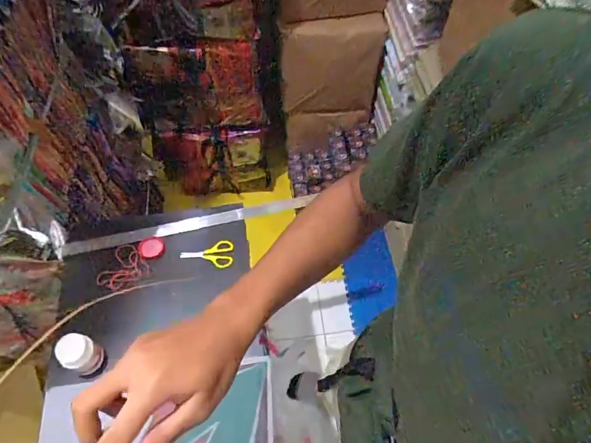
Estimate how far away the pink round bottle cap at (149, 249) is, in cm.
91.0
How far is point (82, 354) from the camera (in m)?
0.722
